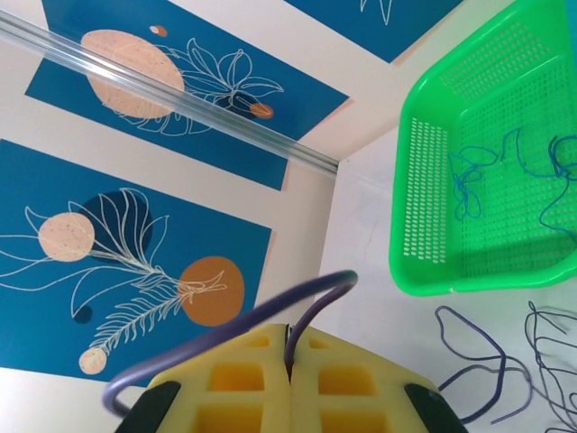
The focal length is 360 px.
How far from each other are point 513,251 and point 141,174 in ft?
2.412

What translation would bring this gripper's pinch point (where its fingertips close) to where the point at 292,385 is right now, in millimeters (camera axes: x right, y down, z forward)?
(0, -3, -30)

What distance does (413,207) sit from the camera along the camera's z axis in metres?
0.539

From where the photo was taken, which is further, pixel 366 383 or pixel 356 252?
pixel 356 252

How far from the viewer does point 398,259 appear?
504mm

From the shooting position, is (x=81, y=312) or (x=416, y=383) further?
(x=81, y=312)

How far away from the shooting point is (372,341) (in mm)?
634

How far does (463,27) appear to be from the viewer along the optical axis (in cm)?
54.0

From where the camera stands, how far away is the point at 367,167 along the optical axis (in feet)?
2.765

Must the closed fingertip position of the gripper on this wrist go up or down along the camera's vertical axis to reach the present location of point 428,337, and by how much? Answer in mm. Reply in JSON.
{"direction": "down", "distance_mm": 148}

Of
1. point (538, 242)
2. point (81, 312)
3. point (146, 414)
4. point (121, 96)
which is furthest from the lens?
point (121, 96)

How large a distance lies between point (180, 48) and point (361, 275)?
0.598 metres

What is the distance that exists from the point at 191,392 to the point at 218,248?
0.804 meters

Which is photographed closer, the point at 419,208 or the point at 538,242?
the point at 538,242

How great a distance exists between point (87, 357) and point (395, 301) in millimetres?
601

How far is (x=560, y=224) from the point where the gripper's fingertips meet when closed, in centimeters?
44.3

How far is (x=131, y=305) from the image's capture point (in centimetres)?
74.5

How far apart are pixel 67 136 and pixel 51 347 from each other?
1.426ft

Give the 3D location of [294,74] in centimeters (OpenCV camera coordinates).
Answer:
(1.6, -29.0, 72.3)

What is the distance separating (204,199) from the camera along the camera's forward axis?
0.862 metres

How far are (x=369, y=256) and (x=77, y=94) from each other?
73.2 centimetres

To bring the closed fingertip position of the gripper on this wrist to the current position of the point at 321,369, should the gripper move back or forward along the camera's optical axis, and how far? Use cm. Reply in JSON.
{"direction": "back", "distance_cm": 2.3}

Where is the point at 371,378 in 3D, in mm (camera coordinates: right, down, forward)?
(16, 31, 67)

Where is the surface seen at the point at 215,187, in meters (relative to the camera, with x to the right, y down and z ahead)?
(-0.178, -0.073, 0.881)

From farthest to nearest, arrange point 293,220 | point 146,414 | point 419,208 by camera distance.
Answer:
point 293,220, point 419,208, point 146,414

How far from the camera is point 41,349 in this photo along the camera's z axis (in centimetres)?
66.6

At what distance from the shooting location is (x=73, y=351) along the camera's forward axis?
0.685m
